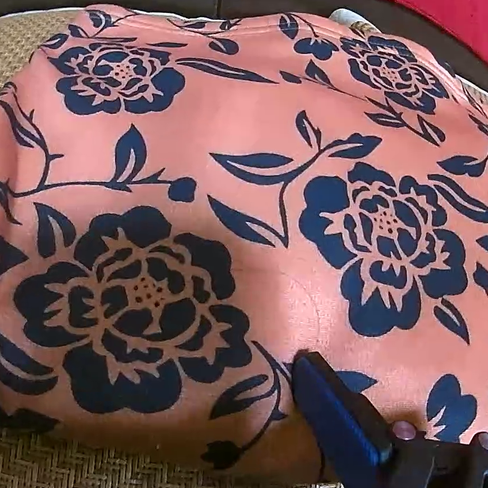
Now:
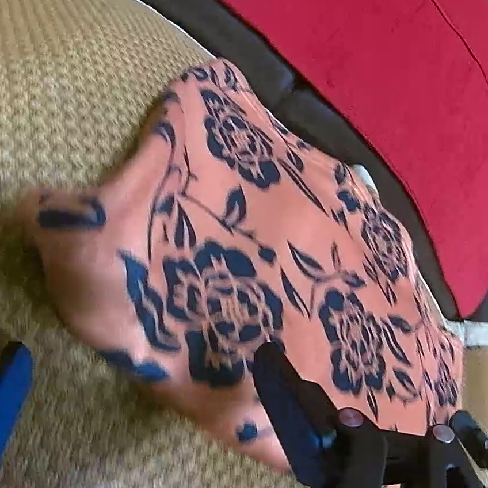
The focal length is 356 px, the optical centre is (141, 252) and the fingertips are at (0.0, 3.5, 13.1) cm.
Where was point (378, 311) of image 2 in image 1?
[419, 165]
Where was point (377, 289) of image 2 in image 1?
[407, 134]
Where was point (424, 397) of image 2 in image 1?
out of view
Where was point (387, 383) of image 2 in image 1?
[474, 269]
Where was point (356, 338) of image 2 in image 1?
[388, 230]
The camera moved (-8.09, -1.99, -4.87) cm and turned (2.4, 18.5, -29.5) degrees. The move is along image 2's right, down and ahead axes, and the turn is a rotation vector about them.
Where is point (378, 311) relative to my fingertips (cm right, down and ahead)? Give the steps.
Match in image 1: (419, 165)
Lens distortion: significant, but it mostly cancels in the depth
With the camera's turn undone = (419, 165) rotated by (-2.4, -18.5, 29.5) degrees = (272, 290)
Parallax in x = 272 - 378 = -106 px
Pixels from centre = 272 - 141 = 131 px
Depth = (focal length · move right - pixels from centre · move ahead) / parallax = (356 · (-8.09) - 131 · (-4.87)) / (-106) = (-2880.04 - (-637.97)) / (-106) = -2242.07 / (-106) = 21.2 cm
Right of the camera ≈ 17.1 cm
Down from the camera ≈ 4.2 cm
From the fingertips = (right, down, depth) - fingertips = (17.1, 4.2, 21.2) - (0.0, 3.5, 13.1) = (17.1, 0.7, 8.1) cm
If I closed now, would that point be between the fingertips? no
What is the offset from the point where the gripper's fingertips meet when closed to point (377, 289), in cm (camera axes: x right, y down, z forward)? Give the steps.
Match in image 1: (407, 134)
Lens distortion: significant, but it mostly cancels in the depth
With the camera's turn undone = (407, 134) rotated by (-2.4, -18.5, 29.5) degrees = (276, 263)
Parallax in x = 276 - 377 = -101 px
Pixels from centre = 276 - 141 = 135 px
Depth = (focal length · move right - pixels from centre · move ahead) / parallax = (356 · (-8.09) - 135 · (-4.87)) / (-101) = (-2880.04 - (-657.45)) / (-101) = -2222.59 / (-101) = 22.0 cm
Right of the camera ≈ 17.5 cm
Down from the camera ≈ 2.7 cm
From the fingertips = (right, down, depth) - fingertips = (17.5, 2.7, 22.0) - (0.0, 3.5, 13.1) = (17.5, -0.8, 8.9) cm
If I closed now, would that point be between the fingertips? no
